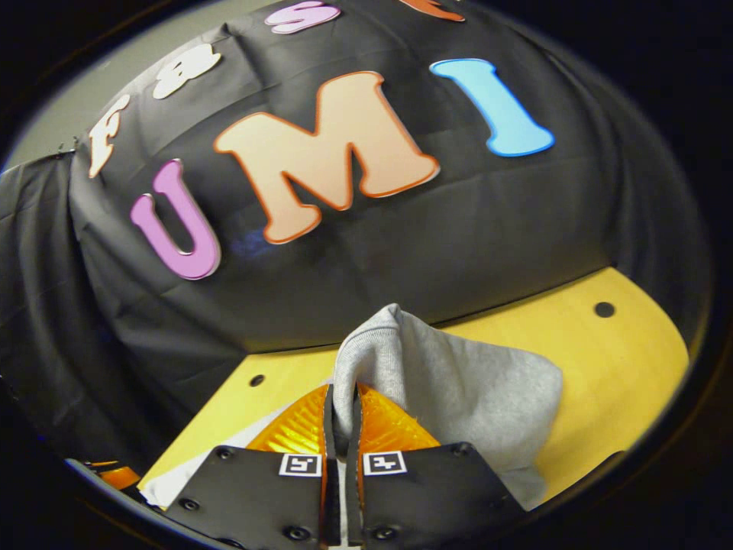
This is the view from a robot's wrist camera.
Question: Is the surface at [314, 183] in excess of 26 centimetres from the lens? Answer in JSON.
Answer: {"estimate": true}

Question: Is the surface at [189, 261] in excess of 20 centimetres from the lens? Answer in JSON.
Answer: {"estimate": true}

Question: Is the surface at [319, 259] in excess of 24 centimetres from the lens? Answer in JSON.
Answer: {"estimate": true}

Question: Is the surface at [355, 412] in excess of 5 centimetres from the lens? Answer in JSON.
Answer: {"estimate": true}

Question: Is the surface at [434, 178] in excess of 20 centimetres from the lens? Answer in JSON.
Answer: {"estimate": true}

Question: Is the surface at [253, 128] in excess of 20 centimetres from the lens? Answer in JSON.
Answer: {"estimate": true}

